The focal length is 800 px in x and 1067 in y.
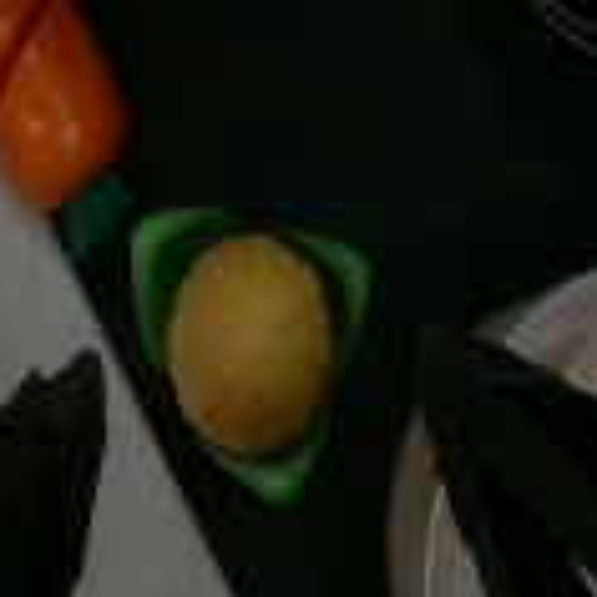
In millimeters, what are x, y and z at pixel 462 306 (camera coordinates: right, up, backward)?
(47, -2, -236)

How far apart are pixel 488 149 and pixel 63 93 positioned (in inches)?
4.86

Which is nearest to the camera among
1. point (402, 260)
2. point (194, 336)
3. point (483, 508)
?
point (483, 508)

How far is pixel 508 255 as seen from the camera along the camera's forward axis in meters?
0.24

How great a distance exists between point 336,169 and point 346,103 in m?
0.01

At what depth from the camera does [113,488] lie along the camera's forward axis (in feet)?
0.71

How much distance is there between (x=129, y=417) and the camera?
0.716 ft

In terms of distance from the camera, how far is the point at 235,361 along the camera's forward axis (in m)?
0.17

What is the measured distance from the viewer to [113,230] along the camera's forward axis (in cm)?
22.1

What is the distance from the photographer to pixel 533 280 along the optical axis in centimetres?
24.0

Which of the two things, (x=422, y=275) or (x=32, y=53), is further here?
(x=422, y=275)

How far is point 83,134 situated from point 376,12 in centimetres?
9.3

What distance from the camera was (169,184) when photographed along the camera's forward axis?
0.23 meters

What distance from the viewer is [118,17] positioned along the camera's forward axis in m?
0.23

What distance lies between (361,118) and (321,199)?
0.071ft

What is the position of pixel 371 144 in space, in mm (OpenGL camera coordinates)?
(21, 34, -235)

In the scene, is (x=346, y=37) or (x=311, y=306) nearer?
(x=311, y=306)

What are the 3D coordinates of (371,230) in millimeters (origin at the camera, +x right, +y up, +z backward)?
(21, 15, -234)

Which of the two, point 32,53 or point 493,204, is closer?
point 32,53

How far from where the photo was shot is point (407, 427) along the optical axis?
0.23 metres

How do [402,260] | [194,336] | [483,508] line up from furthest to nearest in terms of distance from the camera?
[402,260]
[194,336]
[483,508]

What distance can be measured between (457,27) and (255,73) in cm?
6.2
